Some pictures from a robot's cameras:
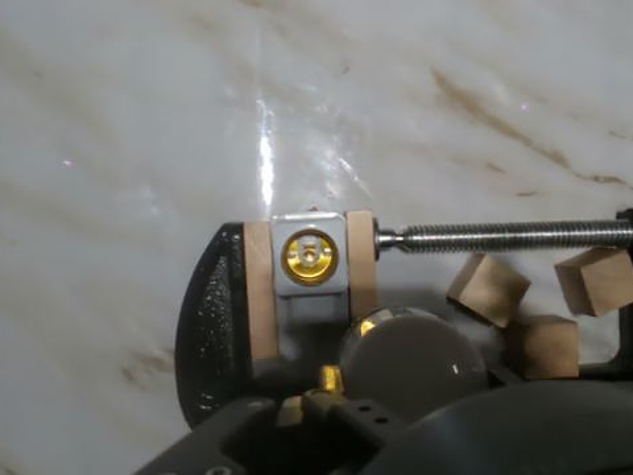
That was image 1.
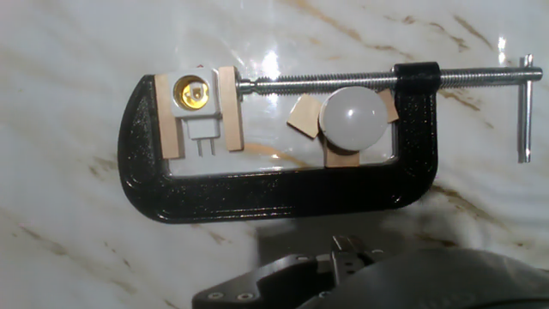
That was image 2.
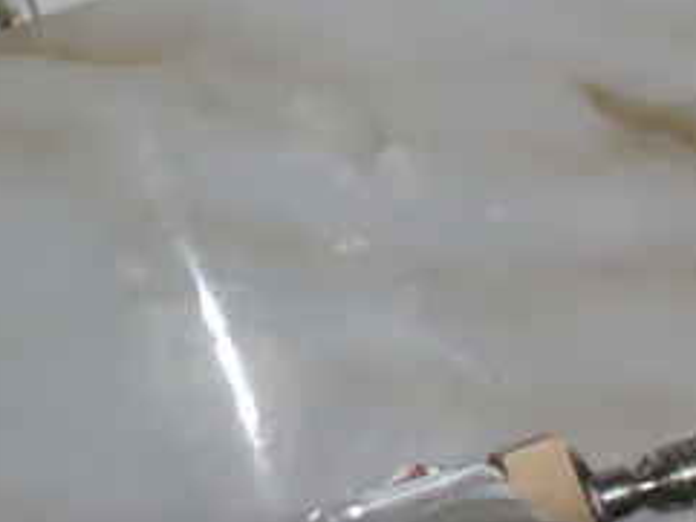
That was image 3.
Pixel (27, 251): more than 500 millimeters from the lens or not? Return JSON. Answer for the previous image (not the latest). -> {"estimate": false}
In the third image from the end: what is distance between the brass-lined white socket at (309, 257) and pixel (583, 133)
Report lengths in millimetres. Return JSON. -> {"estimate_mm": 181}
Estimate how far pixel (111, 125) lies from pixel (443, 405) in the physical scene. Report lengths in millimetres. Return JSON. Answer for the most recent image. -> {"estimate_mm": 105}
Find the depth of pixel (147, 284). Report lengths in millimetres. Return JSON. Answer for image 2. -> {"estimate_mm": 385}
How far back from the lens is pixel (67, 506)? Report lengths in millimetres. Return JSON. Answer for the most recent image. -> {"estimate_mm": 303}
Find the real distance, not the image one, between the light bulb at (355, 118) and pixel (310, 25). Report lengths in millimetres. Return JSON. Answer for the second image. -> {"estimate_mm": 127}
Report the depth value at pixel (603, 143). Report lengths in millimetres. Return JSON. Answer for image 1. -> {"estimate_mm": 355}
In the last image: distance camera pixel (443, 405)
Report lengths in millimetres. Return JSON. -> {"estimate_mm": 313}
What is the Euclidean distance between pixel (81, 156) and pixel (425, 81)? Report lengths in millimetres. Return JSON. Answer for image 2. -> {"estimate_mm": 329}
